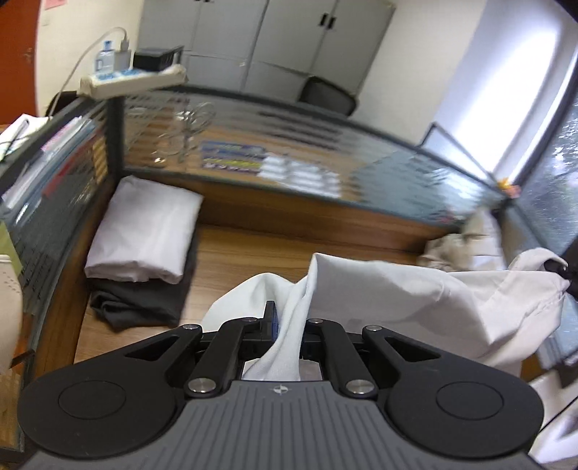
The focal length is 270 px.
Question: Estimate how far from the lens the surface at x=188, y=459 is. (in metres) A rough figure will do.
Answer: 0.04 metres.

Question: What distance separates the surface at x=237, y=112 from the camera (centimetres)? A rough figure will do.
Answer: 51 centimetres.

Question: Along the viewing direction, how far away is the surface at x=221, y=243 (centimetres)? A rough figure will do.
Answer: 67 centimetres.

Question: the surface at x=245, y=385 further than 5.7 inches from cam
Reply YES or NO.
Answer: NO.

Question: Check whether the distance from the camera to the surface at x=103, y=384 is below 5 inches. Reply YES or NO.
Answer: YES.

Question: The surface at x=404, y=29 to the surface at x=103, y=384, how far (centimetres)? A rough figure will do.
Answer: 215 centimetres.

